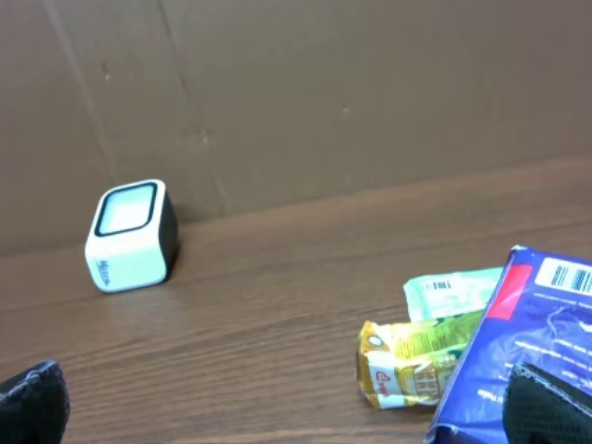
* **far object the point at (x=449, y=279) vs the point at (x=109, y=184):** the point at (x=109, y=184)
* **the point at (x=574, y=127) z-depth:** 581 millimeters
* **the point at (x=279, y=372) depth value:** 356 millimeters
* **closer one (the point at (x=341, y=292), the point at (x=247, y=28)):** the point at (x=341, y=292)
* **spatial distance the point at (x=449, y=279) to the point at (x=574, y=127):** 345 millimeters
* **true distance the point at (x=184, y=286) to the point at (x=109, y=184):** 248 millimeters
